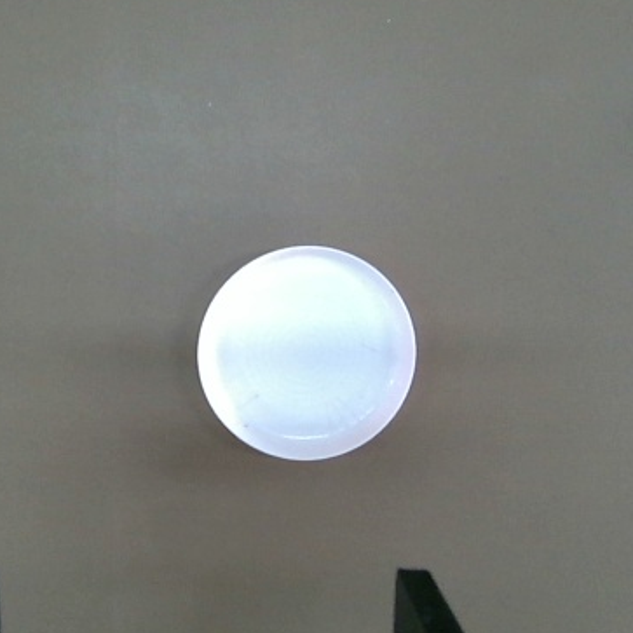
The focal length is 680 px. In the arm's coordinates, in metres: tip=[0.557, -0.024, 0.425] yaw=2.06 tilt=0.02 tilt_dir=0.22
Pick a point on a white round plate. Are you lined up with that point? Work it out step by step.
White round plate: pixel (306, 353)
Where the gripper would land: (232, 341)
Offset right in the image ≈ 0.065 m
Offset up in the image ≈ -0.011 m
Image right, in the arm's axes = (cos(yaw), sin(yaw)) = (cos(2.06), sin(2.06)) = (-0.470, 0.883)
Image up, in the arm's axes = (-sin(yaw), cos(yaw)) = (-0.883, -0.470)
Move = offset right · image right + offset up · image up = 0.065 · (-0.470, 0.883) + (-0.011) · (-0.883, -0.470) = (-0.021, 0.063) m
Target = tip + move = (0.557, -0.024) + (-0.021, 0.063) = (0.536, 0.039) m
Length of the move = √((-0.021)² + 0.063²) = 0.066 m
Lined up (within 0.02 m)? 0.066 ≥ 0.02, so no
